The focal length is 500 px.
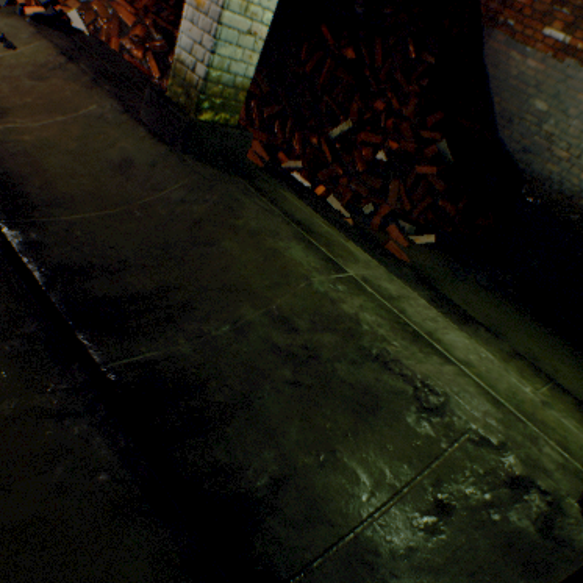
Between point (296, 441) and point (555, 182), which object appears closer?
point (296, 441)

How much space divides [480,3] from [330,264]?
234 inches

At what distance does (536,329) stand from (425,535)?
12.6 ft

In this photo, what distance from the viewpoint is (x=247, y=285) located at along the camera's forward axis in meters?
3.01

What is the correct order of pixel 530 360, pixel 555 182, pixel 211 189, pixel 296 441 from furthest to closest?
pixel 555 182, pixel 530 360, pixel 211 189, pixel 296 441

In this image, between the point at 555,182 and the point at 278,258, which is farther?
the point at 555,182

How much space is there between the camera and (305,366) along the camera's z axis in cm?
262

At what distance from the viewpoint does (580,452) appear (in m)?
2.56

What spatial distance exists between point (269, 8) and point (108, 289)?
2391mm

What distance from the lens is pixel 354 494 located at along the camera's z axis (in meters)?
2.11

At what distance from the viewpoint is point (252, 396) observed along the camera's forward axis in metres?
2.42

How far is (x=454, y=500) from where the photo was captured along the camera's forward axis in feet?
7.06

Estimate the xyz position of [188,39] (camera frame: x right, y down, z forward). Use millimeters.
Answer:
(-734, -1780, 3883)

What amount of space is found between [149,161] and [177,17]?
3.27 metres

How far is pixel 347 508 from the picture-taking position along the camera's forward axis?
205cm

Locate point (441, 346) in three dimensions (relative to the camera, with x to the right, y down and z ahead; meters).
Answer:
(0.91, 0.34, 2.97)

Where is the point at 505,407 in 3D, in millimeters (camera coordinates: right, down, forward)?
(1181, 647, 2657)

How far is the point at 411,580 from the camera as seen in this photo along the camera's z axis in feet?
6.11

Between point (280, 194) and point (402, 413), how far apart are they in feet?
7.19

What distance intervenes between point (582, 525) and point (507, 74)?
6.64 meters

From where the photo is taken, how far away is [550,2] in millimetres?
6684

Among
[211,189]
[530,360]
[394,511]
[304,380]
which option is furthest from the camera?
[530,360]

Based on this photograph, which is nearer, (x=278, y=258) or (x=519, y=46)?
(x=278, y=258)
